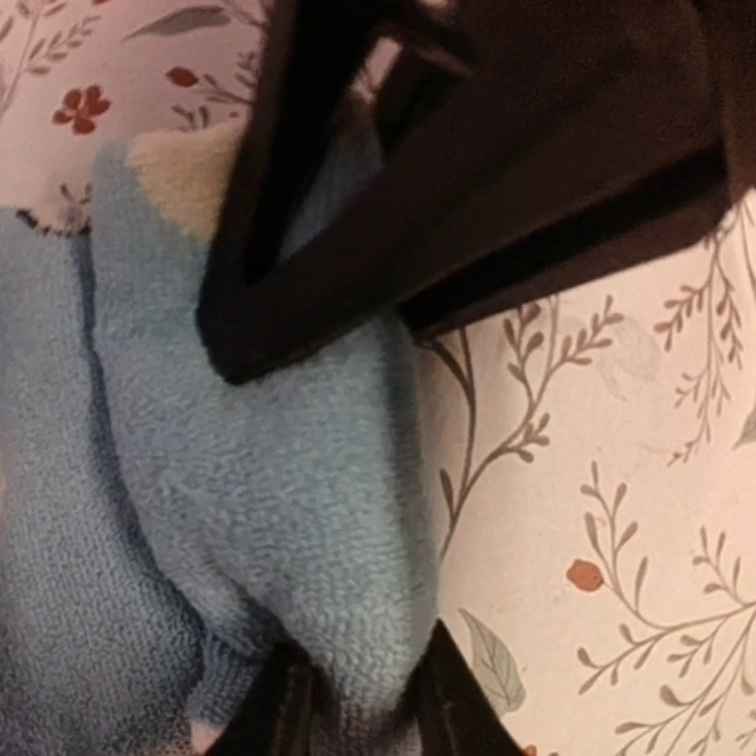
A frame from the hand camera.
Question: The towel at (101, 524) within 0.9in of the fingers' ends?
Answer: no

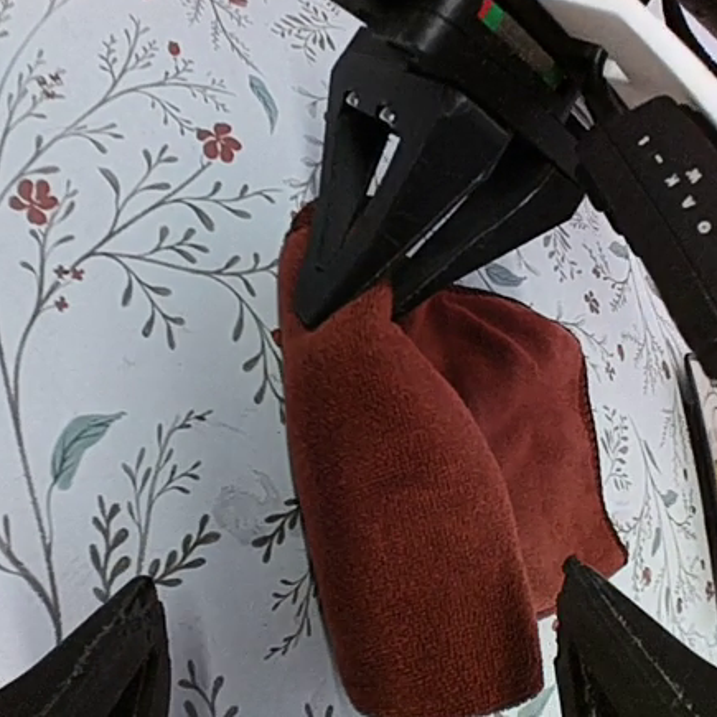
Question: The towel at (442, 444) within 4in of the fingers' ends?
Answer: yes

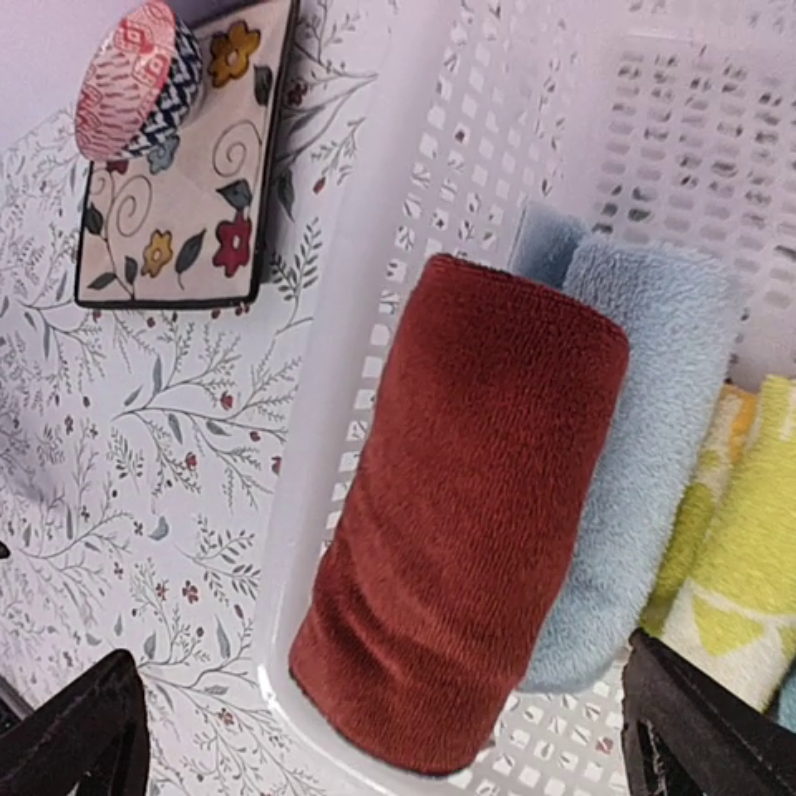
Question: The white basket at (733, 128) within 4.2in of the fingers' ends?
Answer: no

